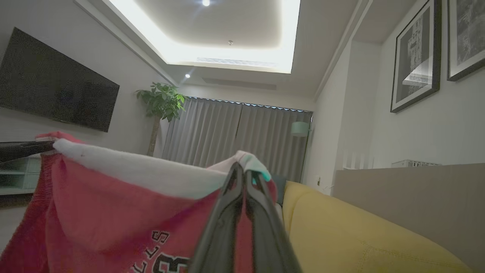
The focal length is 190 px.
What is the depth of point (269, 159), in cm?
377.1
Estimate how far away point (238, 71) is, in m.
3.333
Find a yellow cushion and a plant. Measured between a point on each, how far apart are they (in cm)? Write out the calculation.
Yellow cushion: pixel (346, 241), depth ≈ 47.8 cm
Plant: pixel (164, 101), depth ≈ 328.6 cm
Gap across the image ≈ 200.4 cm
Depth gap = 328.6 − 47.8 = 280.8 cm
Total distance = √(gap across the image² + depth gap²) = √(200.4² + 280.8²) = 345.0 cm
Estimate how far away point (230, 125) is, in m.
4.002
